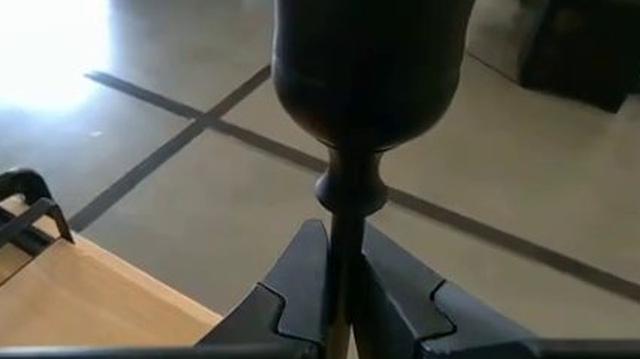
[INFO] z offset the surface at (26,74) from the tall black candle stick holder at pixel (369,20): 2.07 m.
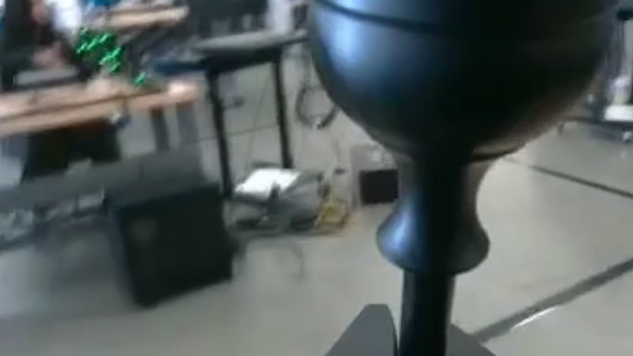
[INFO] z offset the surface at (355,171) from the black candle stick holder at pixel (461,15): 3.22 m.
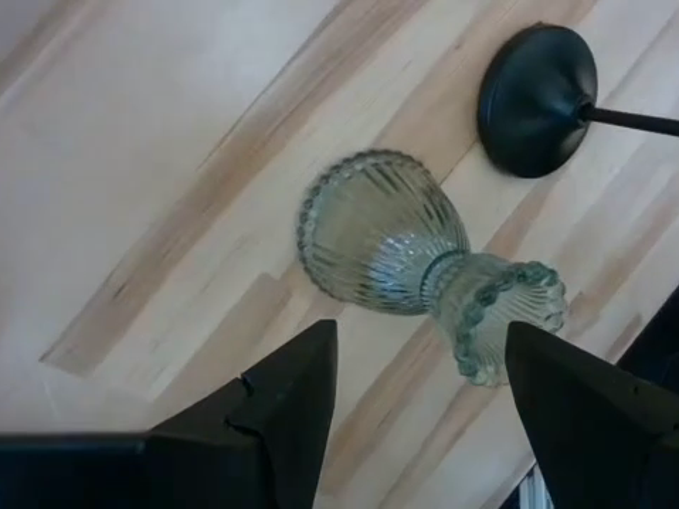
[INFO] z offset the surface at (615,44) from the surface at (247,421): 0.16 m.
